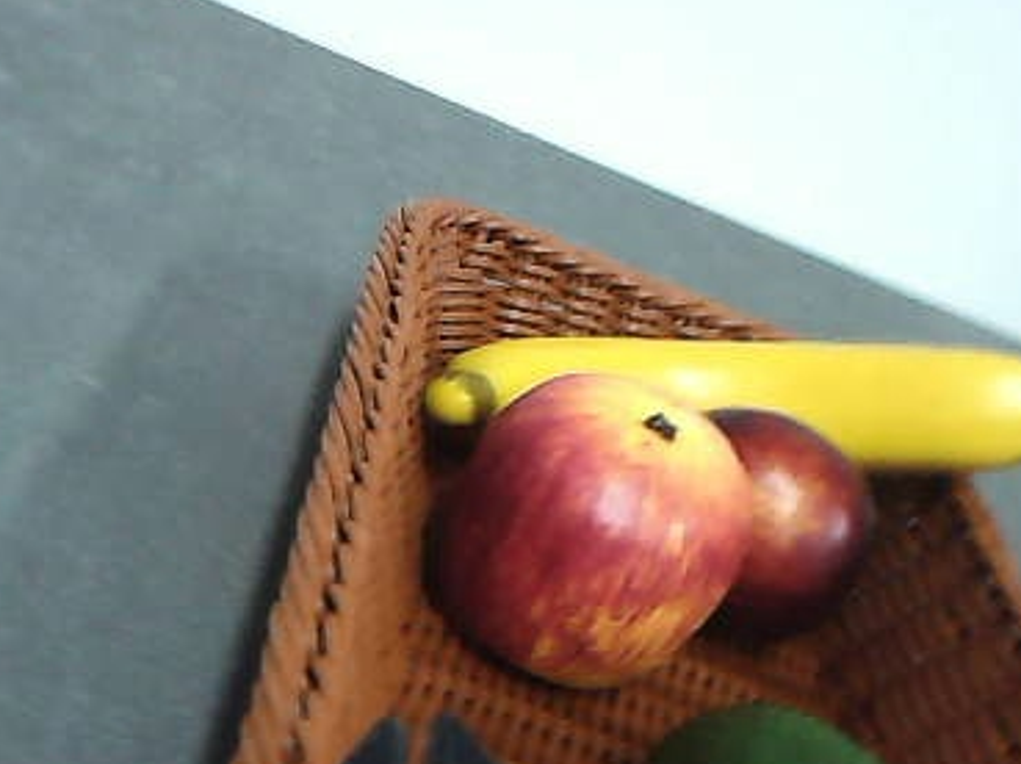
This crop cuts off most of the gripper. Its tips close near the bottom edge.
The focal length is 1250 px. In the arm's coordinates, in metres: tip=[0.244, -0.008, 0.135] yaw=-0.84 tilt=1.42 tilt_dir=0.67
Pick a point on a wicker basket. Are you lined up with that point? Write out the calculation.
Wicker basket: at (333, 538)
Going straight down, the gripper lands: below the image
Gap right in the image ~ 0.001 m
Gap up in the image ~ 0.108 m
Image right, in the arm's axes = (cos(yaw), sin(yaw)) = (cos(-0.84), sin(-0.84)) = (0.667, -0.745)
Image up, in the arm's axes = (-sin(yaw), cos(yaw)) = (0.745, 0.667)
Move = gap right * image right + gap up * image up = 0.001 * (0.667, -0.745) + 0.108 * (0.745, 0.667) = (0.081, 0.071) m
New position = tip + move = (0.244, -0.008) + (0.081, 0.071) = (0.325, 0.063) m
Length of the move = sqrt(0.081**2 + 0.071**2) = 0.108 m
Lined up (within 0.02 m)? 0.108 >= 0.02, so no
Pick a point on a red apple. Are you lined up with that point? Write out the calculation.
Red apple: at (585, 527)
Going straight down, the gripper lands: below the image
Gap right in the image ~ 0.058 m
Gap up in the image ~ 0.139 m
Image right, in the arm's axes = (cos(yaw), sin(yaw)) = (cos(-0.84), sin(-0.84)) = (0.667, -0.745)
Image up, in the arm's axes = (-sin(yaw), cos(yaw)) = (0.745, 0.667)
Move = gap right * image right + gap up * image up = 0.058 * (0.667, -0.745) + 0.139 * (0.745, 0.667) = (0.142, 0.050) m
New position = tip + move = (0.244, -0.008) + (0.142, 0.050) = (0.386, 0.042) m
Length of the move = sqrt(0.142**2 + 0.050**2) = 0.151 m
Lined up (within 0.02 m)? 0.151 >= 0.02, so no
